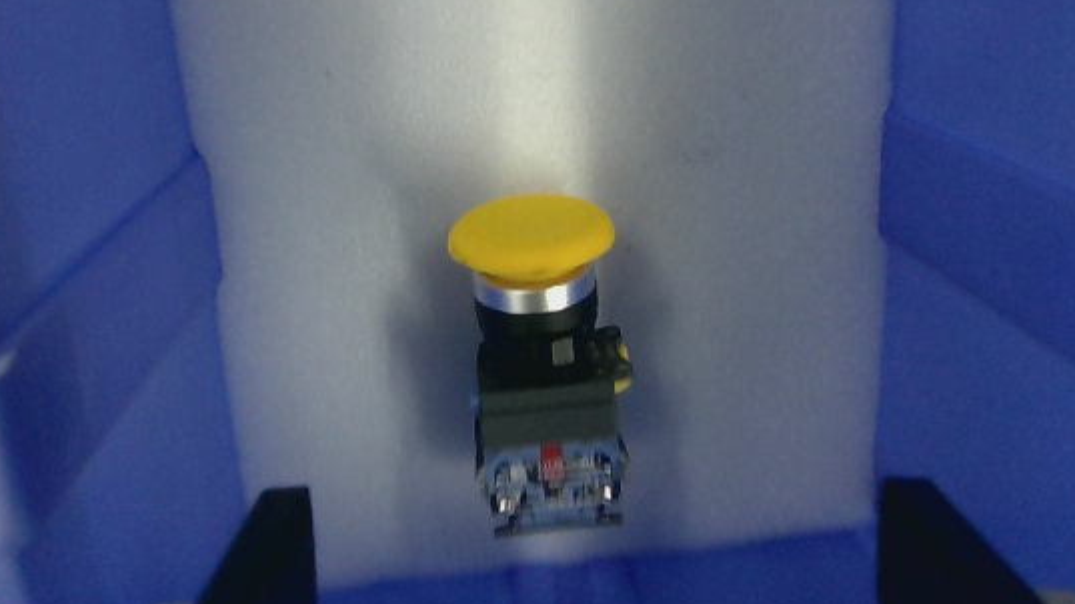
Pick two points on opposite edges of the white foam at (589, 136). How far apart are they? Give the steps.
Real size ≈ 16.9 cm
Edges: (197, 136), (877, 136)
Apparent size = 877 − 197 = 680 px
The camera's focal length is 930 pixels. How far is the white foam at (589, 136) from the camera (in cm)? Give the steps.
Distance = focal length × real size ÷ apparent size = 930 × 16.9 ÷ 680 = 23.1 cm
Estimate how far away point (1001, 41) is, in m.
0.189
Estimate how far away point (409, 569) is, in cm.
25.9
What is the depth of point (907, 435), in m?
0.242
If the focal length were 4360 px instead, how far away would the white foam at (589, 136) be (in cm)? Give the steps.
Distance = focal length × real size ÷ apparent size = 4360 × 16.9 ÷ 680 = 108.4 cm
